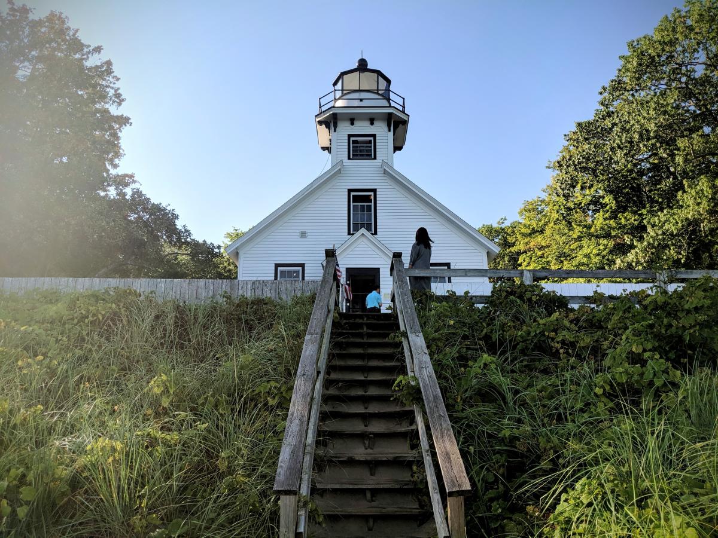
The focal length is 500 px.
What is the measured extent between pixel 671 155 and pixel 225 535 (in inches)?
811

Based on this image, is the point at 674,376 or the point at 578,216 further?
the point at 578,216

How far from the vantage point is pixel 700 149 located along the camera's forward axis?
57.4ft

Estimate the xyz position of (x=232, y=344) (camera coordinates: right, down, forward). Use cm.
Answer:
(-168, 101, 659)

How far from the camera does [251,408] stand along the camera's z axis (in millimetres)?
4941

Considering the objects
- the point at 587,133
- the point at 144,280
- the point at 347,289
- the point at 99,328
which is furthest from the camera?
the point at 587,133

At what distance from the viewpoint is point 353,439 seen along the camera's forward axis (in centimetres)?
480

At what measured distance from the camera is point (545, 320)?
226 inches

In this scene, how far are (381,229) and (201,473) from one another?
12.2m

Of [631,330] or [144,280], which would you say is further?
[144,280]

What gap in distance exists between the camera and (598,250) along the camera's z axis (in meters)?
20.7

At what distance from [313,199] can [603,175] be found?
12898 mm

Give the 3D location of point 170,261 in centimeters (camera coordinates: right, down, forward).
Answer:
(-941, -37, 2472)

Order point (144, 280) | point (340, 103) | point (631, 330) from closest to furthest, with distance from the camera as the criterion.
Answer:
point (631, 330)
point (144, 280)
point (340, 103)

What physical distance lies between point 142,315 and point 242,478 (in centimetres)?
413

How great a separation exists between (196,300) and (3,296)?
298 cm

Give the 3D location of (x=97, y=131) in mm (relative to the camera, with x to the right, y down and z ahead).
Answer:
(-12031, -6353, 22844)

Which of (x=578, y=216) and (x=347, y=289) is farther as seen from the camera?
(x=578, y=216)

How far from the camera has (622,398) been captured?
4281mm

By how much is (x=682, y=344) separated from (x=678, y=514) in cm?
274

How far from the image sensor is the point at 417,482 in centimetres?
410

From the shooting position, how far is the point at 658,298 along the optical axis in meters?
5.19

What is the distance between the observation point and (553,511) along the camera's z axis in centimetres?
344
